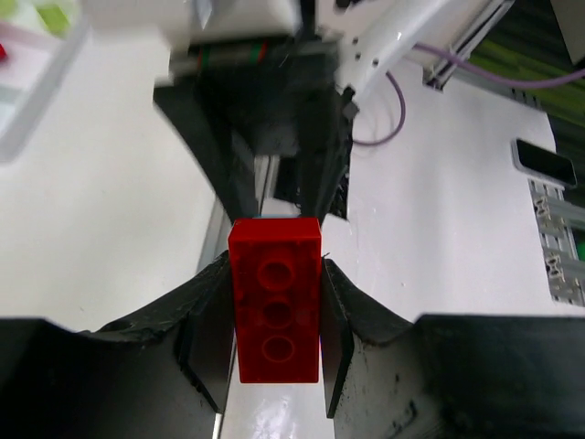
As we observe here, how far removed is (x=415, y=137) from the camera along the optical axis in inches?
25.75

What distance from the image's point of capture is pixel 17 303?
376 mm

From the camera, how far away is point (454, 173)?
0.648 meters

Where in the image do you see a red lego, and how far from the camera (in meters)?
(274,302), 0.129 meters

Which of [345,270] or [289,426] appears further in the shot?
[345,270]

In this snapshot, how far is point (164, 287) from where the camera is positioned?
426mm

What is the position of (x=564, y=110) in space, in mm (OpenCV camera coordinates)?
(1885, -780, 2460)

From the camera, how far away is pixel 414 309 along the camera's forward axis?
1.683 feet

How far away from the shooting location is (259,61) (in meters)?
0.151

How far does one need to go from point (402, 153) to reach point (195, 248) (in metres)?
0.394

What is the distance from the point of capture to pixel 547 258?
0.628m

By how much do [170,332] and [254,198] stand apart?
0.163 metres

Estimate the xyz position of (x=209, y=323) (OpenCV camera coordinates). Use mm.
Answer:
(-21, 26, 91)

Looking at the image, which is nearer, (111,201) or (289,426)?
(289,426)

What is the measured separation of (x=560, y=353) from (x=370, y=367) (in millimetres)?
22

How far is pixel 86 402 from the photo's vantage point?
0.044 metres

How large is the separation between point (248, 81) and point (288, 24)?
31 millimetres

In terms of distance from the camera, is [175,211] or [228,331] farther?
[175,211]
